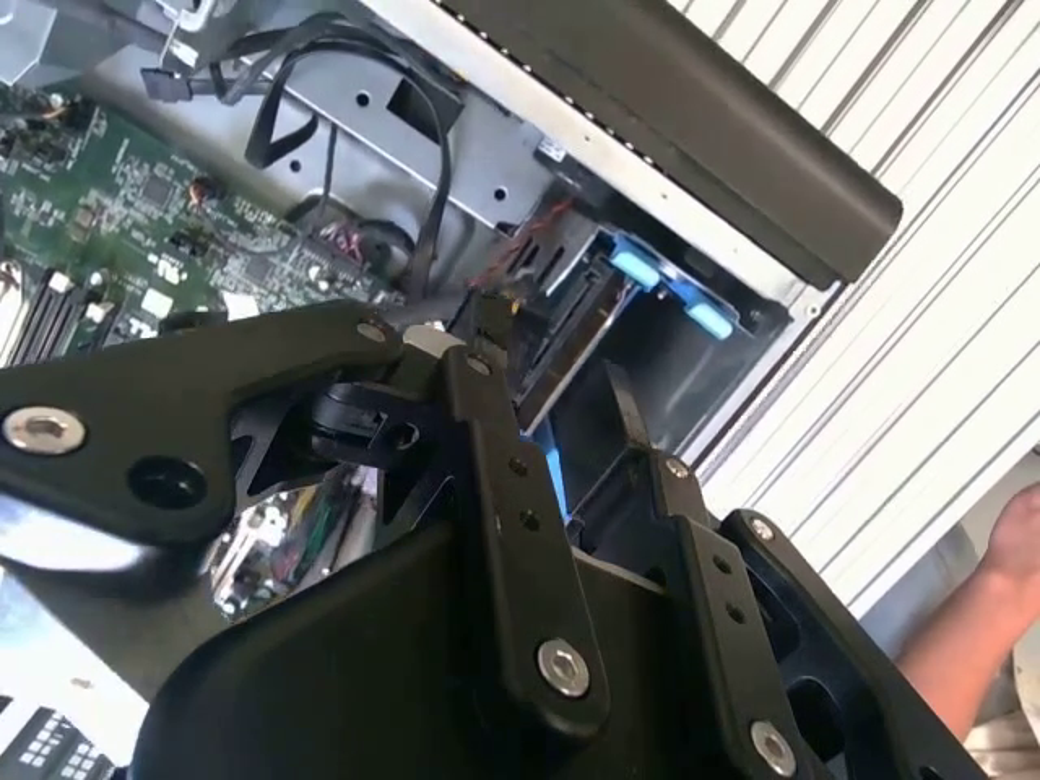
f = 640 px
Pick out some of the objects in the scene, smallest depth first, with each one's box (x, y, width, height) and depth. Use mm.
- black cable: [343, 8, 120, 88]; 210 mm
- black cable: [223, 13, 121, 93]; 216 mm
- black cable: [247, 41, 205, 260]; 249 mm
- black cable: [210, 24, 182, 145]; 252 mm
- black cable: [140, 63, 126, 41]; 291 mm
- green circuit board: [0, 88, 392, 266]; 317 mm

